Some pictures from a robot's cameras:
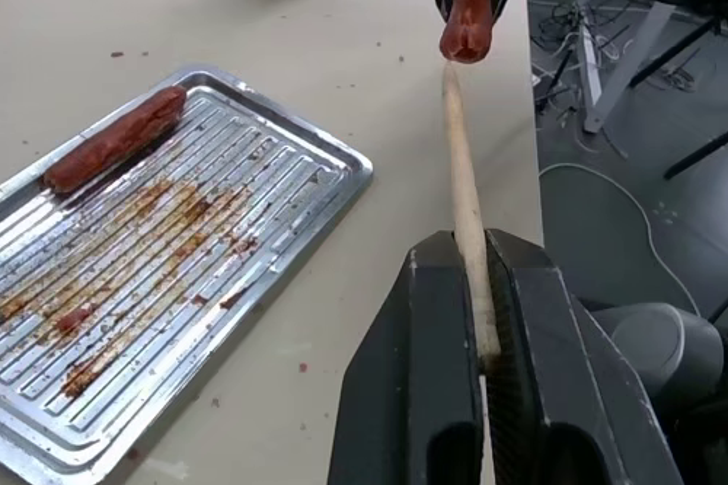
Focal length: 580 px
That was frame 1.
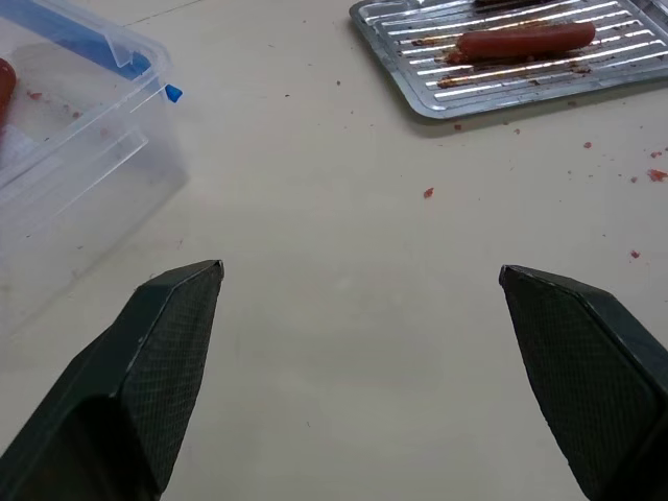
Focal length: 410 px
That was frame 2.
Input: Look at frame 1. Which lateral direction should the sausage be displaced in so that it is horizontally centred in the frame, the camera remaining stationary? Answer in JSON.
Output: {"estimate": "right"}
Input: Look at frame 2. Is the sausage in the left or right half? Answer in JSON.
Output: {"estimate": "right"}
